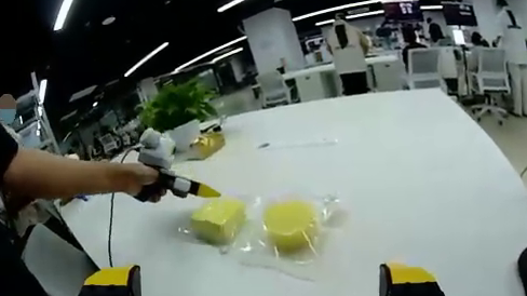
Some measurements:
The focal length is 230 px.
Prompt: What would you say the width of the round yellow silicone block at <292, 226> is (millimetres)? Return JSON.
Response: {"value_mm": 72}

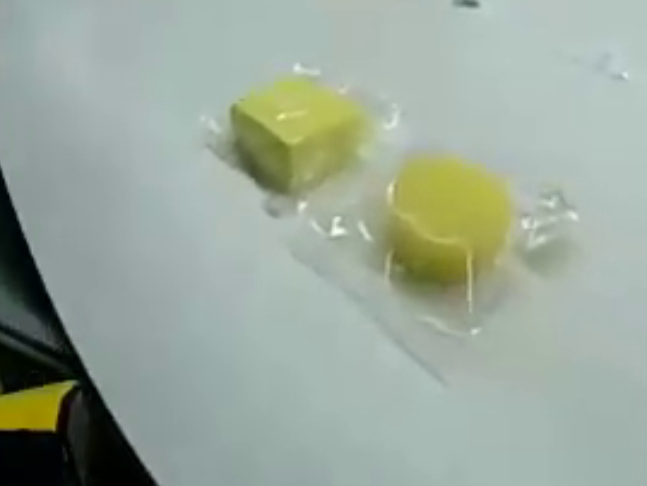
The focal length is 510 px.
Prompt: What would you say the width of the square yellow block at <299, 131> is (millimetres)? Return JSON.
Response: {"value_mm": 93}

